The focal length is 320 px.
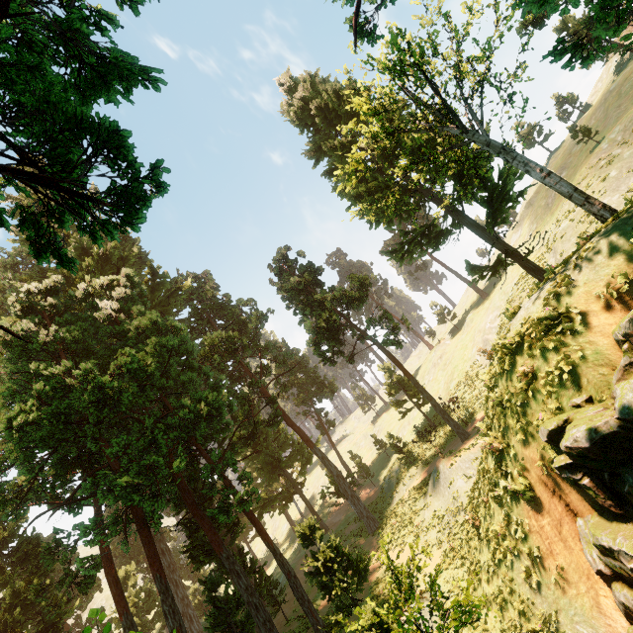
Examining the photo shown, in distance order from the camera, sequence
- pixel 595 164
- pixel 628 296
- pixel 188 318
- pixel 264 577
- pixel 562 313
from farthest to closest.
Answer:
pixel 188 318 > pixel 595 164 > pixel 264 577 > pixel 562 313 > pixel 628 296

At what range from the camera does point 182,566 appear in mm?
52500

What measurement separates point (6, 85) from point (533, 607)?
21257mm

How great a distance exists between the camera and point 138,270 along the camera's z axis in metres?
45.1

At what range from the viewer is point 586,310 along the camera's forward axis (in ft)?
27.9

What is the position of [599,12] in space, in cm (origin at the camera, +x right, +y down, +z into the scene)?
(516, -554, 577)

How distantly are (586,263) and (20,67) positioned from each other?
621 inches

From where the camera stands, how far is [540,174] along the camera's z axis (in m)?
11.6

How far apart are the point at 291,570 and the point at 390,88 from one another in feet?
85.3

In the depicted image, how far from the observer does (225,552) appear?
58.2ft

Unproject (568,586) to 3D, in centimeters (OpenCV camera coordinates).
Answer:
(700, 749, 880)

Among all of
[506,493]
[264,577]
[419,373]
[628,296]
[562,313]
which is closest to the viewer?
[628,296]

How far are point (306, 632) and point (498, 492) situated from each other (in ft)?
60.6

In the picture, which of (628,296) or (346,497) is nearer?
(628,296)

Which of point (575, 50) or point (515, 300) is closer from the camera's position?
point (575, 50)

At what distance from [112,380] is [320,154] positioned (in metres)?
24.5

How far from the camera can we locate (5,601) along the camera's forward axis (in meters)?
23.0

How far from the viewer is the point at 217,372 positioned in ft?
104

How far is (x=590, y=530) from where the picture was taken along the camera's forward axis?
24.6 feet

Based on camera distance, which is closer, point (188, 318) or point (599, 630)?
point (599, 630)

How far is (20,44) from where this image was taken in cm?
958

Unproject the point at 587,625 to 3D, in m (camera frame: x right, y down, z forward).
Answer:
(7.02, 8.02, 8.21)

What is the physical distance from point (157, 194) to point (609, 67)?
240ft
